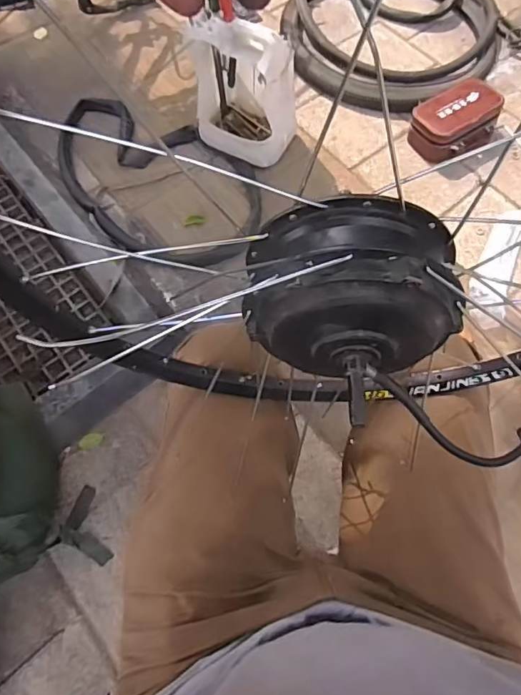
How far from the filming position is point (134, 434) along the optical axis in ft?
3.537

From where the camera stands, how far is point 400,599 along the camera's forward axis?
54.8 cm

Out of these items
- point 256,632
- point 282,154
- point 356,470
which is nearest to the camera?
point 256,632

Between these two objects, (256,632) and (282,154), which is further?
(282,154)

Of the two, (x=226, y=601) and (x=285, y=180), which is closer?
(x=226, y=601)

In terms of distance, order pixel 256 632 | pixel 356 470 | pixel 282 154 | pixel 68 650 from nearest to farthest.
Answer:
pixel 256 632 < pixel 356 470 < pixel 68 650 < pixel 282 154

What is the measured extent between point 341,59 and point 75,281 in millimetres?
936

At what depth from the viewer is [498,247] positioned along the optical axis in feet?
3.811

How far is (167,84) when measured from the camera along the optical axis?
4.446 ft

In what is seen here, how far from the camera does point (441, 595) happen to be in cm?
55.2

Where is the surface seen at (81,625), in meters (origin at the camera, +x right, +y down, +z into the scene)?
(-0.287, 0.442, 0.970)

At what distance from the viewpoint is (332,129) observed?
132.1 cm

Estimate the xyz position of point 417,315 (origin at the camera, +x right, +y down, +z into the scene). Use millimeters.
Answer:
(100, -23, 325)

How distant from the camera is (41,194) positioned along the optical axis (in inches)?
46.46

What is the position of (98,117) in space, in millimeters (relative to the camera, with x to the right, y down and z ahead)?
(-408, -593, 1286)

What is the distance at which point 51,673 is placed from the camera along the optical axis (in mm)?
948

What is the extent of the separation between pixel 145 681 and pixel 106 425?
0.611 meters

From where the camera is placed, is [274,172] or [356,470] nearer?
[356,470]

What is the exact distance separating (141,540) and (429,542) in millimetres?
303

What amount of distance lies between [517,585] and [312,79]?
4.083ft

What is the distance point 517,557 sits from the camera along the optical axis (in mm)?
958

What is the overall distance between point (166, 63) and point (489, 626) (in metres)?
1.442

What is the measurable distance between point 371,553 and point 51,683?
0.631 m
